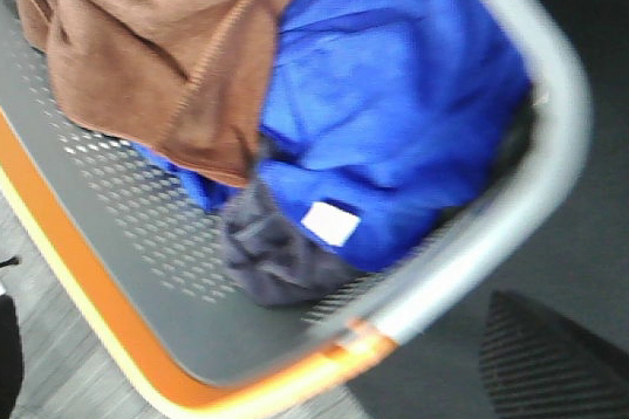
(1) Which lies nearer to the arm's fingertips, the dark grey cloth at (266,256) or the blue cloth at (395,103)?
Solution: The blue cloth.
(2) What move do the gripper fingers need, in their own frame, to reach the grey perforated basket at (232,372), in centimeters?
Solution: 0.8 cm left / 13.5 cm down / 15.5 cm forward.
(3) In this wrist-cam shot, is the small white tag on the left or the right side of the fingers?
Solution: Right.
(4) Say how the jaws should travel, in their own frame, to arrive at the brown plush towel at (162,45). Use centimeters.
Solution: 5.6 cm left / 2.1 cm up / 29.8 cm forward.
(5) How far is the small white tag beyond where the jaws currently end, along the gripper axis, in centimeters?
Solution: 22.5 cm.
